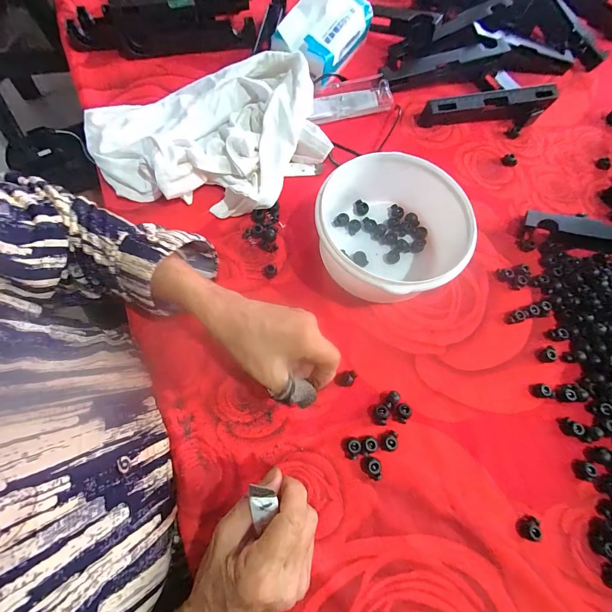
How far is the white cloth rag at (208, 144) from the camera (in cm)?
39.0
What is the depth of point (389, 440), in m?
0.298
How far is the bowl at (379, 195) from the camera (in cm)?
34.9
